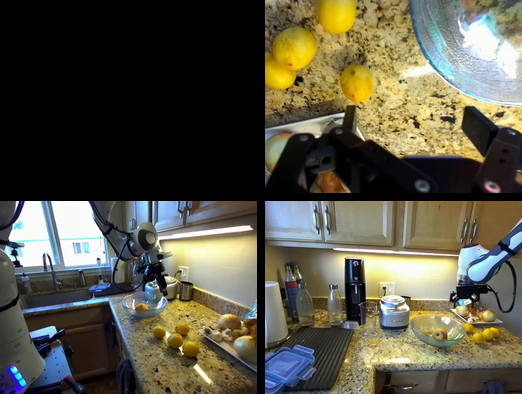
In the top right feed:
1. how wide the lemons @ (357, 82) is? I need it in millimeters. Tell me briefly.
Somewhere near 56 millimetres.
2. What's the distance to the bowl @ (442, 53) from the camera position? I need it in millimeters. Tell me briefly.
About 241 millimetres from the camera.
